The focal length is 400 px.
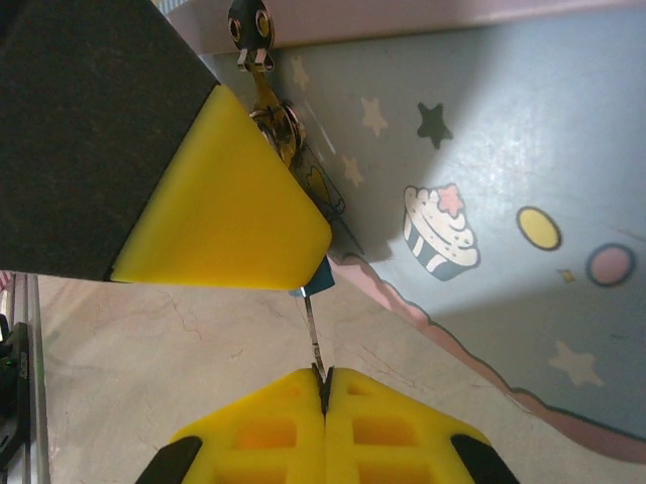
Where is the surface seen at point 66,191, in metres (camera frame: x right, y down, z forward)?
(-0.037, -0.008, 0.057)

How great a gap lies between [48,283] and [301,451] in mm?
570

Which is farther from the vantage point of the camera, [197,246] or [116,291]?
[116,291]

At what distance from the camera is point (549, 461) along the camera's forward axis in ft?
0.40

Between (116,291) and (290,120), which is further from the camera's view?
(116,291)

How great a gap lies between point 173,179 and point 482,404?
0.13 metres

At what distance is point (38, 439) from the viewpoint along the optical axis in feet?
1.06

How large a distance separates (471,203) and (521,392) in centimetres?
3.3

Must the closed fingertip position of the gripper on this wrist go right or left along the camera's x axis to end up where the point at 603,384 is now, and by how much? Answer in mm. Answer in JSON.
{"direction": "right", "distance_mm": 34}

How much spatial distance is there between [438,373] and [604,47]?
0.14 m

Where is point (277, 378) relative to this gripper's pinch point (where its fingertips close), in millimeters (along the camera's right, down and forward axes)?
(-23, 34, 110)

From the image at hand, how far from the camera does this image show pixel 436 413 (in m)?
0.07

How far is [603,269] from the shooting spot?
4.3cm

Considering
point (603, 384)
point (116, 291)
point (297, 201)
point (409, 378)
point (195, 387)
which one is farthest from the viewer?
point (116, 291)

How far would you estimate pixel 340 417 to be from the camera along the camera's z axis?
0.07 m

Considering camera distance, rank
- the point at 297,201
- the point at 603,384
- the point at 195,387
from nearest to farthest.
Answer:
the point at 603,384, the point at 297,201, the point at 195,387

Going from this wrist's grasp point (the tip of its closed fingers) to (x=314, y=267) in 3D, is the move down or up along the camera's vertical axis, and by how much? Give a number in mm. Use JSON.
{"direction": "up", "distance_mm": 30}

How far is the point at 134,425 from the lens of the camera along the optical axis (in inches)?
10.03

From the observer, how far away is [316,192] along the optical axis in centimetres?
9.6

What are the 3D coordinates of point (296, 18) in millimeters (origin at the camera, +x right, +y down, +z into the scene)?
(-4, -39, 69)

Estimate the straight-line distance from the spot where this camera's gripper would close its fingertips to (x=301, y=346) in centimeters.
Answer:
11.2

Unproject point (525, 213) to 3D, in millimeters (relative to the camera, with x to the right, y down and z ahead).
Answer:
(25, -4, 48)

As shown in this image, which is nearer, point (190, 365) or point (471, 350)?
point (471, 350)

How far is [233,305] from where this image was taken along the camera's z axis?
25.3cm

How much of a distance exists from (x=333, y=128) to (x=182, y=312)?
0.796 feet

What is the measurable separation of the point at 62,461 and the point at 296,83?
335mm

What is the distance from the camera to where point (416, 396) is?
15.5cm
